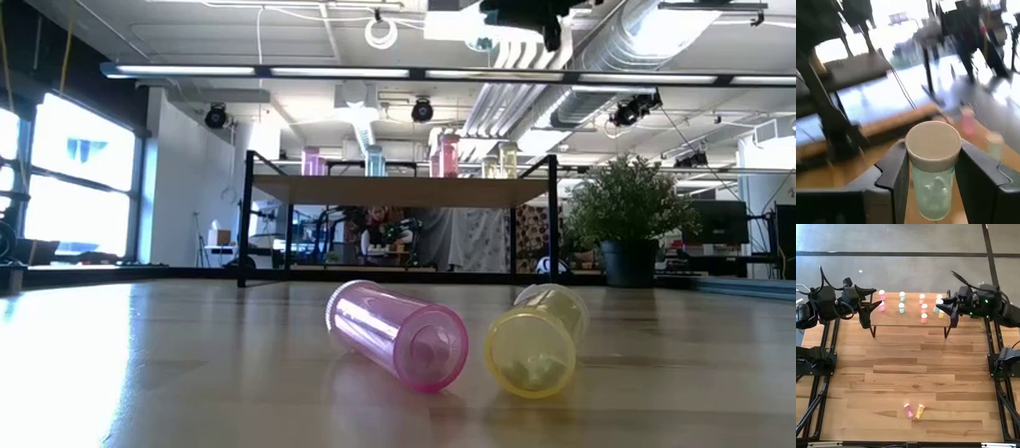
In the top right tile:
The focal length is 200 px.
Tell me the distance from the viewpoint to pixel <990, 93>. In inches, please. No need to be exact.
The camera is 102 inches from pixel <990, 93>.

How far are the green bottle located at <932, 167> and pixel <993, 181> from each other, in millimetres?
Best guess: 31 millimetres.

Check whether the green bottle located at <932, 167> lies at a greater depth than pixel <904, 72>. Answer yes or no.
No.

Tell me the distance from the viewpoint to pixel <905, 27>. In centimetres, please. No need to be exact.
Somewhere near 359 centimetres.

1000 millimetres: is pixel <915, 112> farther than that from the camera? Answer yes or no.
No.

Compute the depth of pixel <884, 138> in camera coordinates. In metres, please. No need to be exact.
Close to 0.74 metres.

